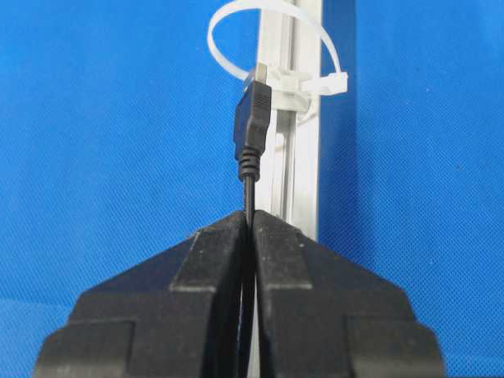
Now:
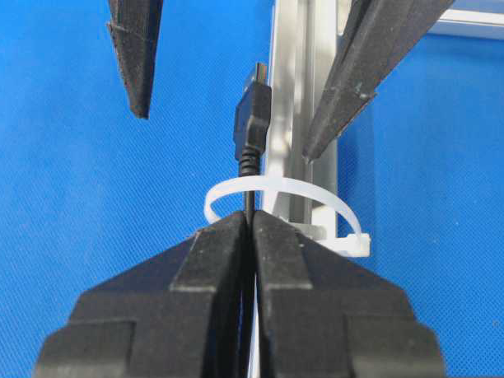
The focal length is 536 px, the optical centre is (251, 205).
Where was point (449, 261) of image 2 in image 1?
[419, 118]
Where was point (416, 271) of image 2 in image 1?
[390, 125]
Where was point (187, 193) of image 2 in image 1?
[193, 64]
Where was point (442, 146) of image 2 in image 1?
[417, 28]
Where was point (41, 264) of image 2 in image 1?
[69, 118]
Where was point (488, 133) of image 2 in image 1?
[458, 18]
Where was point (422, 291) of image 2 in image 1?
[395, 141]
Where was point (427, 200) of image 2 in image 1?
[402, 71]
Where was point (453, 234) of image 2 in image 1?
[424, 97]
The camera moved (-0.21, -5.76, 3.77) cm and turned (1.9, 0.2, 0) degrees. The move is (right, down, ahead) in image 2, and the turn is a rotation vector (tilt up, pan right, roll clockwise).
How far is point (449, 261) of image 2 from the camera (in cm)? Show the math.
Match in image 1: (419, 118)
Lens distortion: small
Without the rotation = (419, 118) rotated by (-1.9, -0.2, 0) degrees = (416, 136)
Parallax in y = 136 − 261 = -125 px
Pixels from centre = 136 − 205 = -69 px
Depth = (focal length × move down − pixels from centre × move ahead) ÷ parallax = (536 × (-5.76) − (-69) × 3.77) ÷ (-125) = (-3087.36 − (-260.13)) ÷ (-125) = -2827.23 ÷ (-125) = 22.6 cm
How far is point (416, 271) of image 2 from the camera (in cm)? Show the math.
Match in image 1: (390, 125)
Lens distortion: small
Without the rotation = (390, 125) rotated by (-1.9, -0.2, 0) degrees = (387, 143)
Parallax in y = 143 − 271 = -128 px
Pixels from centre = 143 − 205 = -62 px
Depth = (focal length × move down − pixels from centre × move ahead) ÷ parallax = (536 × (-5.76) − (-62) × 3.77) ÷ (-128) = (-3087.36 − (-233.74)) ÷ (-128) = -2853.62 ÷ (-128) = 22.3 cm
